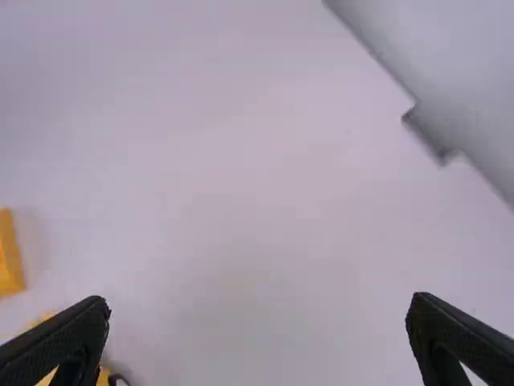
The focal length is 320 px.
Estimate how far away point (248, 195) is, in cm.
26.9
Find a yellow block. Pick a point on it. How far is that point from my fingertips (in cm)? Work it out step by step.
Where the fingertips would meet: at (260, 312), depth ≈ 9.5 cm
Yellow block: at (11, 273), depth ≈ 21.4 cm
Ahead = object depth - fingertip depth = 21.4 - 9.5 = 11.9 cm
Right of the fingertips ≈ -17.0 cm
Down from the fingertips ≈ 1.7 cm
Distance = √(ahead² + right² + down²) = √(11.9² + (-17.0)² + 1.7²) = 20.8 cm
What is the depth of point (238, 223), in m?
0.261
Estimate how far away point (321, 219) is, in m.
0.275
